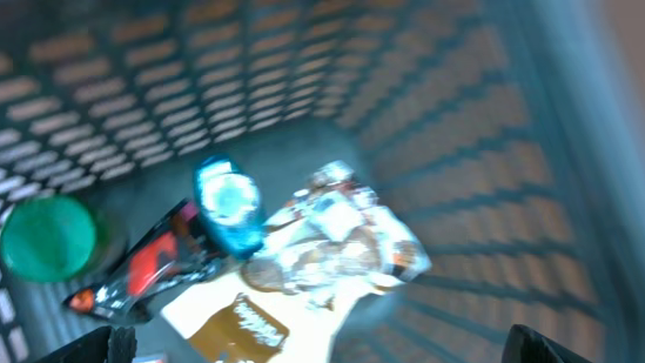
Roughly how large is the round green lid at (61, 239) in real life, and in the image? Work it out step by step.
Actual span ~ 6.8 cm
Edge pixels: (0, 239), (95, 239)
Span in pixels = 95 - 0 = 95 px
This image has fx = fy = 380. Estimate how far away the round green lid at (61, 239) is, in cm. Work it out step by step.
Depth = focal length * actual span / span in pixels = 380 * 6.8 / 95 = 27.2 cm
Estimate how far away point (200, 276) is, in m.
0.37
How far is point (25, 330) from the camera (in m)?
0.34
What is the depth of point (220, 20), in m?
0.21
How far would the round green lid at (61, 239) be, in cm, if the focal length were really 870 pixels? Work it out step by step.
Depth = focal length * actual span / span in pixels = 870 * 6.8 / 95 = 62.3 cm
